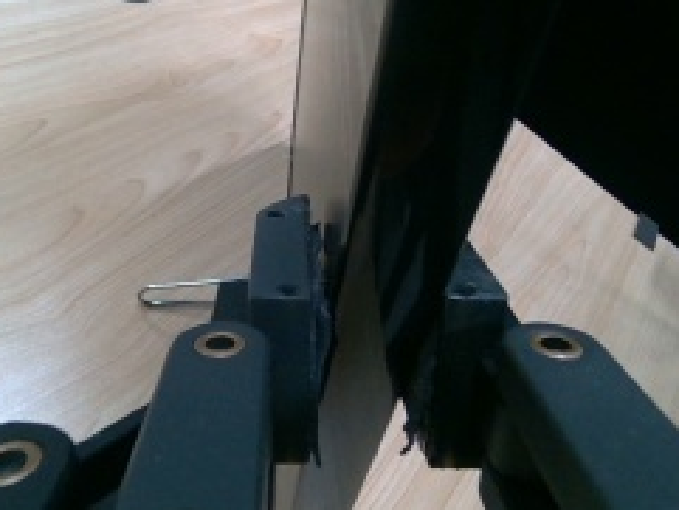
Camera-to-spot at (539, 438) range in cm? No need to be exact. 7 cm
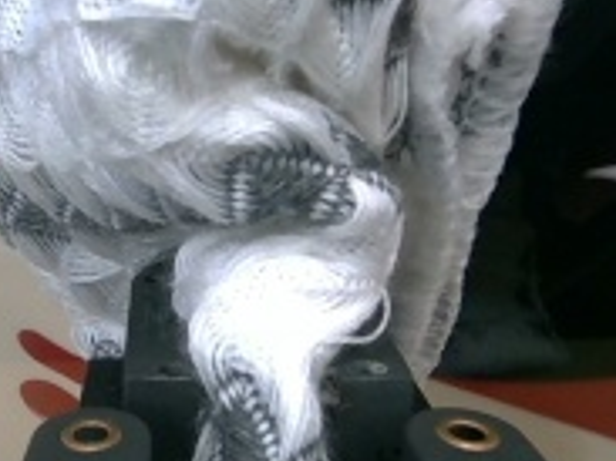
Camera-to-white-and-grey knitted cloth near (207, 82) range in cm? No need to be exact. 7 cm
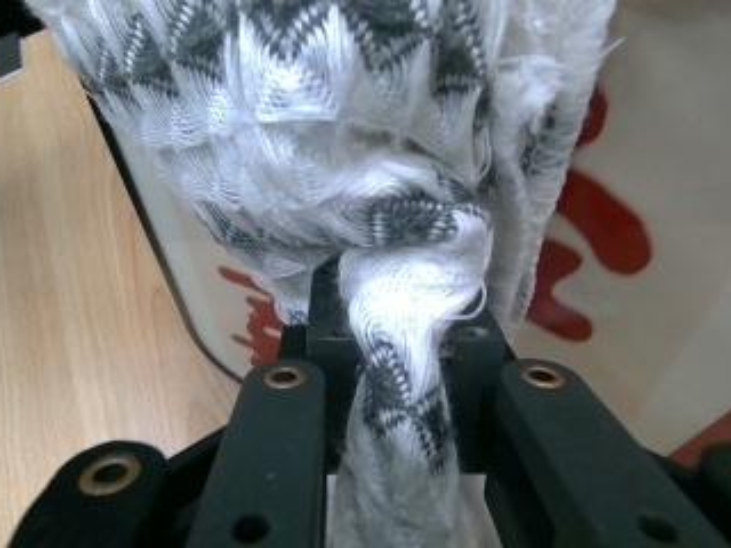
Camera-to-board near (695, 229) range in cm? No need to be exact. 8 cm
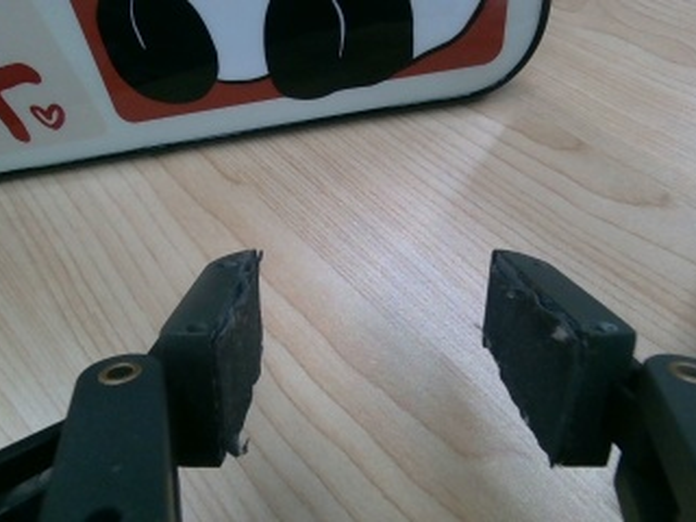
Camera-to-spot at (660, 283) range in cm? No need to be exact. 15 cm
